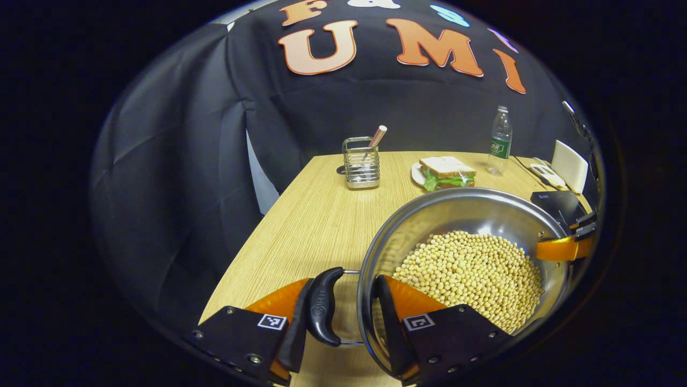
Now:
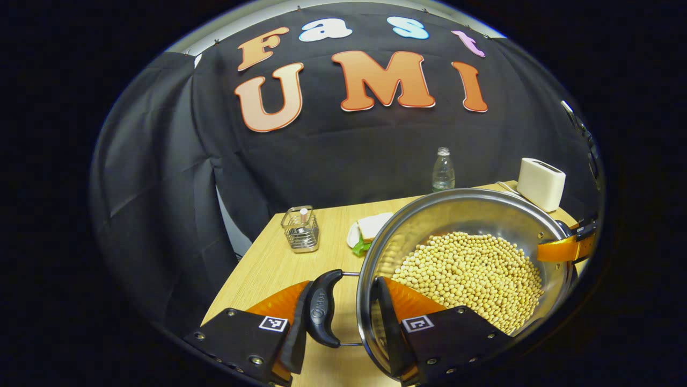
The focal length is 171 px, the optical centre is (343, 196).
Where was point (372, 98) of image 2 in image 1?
[427, 57]
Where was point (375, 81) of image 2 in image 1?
[429, 46]
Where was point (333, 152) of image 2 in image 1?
[385, 100]
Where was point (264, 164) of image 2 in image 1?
[306, 107]
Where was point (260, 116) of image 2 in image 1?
[307, 61]
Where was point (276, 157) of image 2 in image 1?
[320, 101]
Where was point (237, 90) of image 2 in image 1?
[281, 40]
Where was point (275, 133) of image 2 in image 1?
[323, 76]
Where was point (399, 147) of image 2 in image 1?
[450, 105]
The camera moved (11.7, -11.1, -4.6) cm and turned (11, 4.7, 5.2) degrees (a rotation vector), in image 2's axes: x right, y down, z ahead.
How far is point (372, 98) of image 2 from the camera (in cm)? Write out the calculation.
Same point in image 1: (427, 57)
Lens distortion: too large to triangulate
Depth by eye ≈ 53.9 cm
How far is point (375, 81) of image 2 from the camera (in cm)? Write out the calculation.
Same point in image 1: (429, 46)
Lens distortion: too large to triangulate
Depth by eye ≈ 50.3 cm
